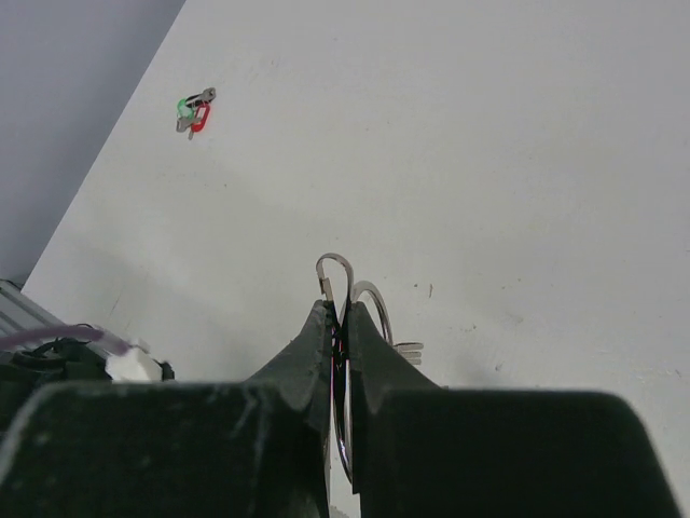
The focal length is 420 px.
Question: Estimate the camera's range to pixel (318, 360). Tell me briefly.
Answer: About 9.1cm from the camera.

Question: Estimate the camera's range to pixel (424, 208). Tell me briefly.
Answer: About 46.2cm from the camera.

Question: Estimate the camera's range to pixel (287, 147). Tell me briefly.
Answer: About 55.8cm from the camera.

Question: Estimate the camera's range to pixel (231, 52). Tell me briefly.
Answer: About 65.9cm from the camera.

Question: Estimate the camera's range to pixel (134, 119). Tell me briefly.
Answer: About 69.6cm from the camera.

